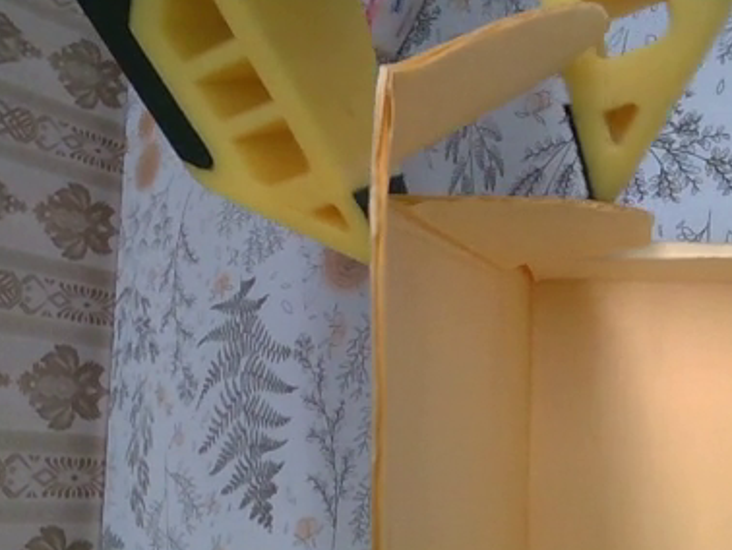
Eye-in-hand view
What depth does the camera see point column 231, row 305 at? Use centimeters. 49.4 centimeters, roughly.
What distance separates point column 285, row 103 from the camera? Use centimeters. Approximately 12.1 centimeters.
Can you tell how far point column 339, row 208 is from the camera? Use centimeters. I'd estimate 12.8 centimeters.
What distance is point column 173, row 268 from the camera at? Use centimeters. 55.5 centimeters.
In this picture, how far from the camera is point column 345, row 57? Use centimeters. It's roughly 14.0 centimeters from the lens.
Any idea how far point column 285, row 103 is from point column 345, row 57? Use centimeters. About 2.5 centimeters.
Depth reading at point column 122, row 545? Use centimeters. I'd estimate 52.7 centimeters.
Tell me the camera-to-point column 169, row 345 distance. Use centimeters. I'd say 53.7 centimeters.
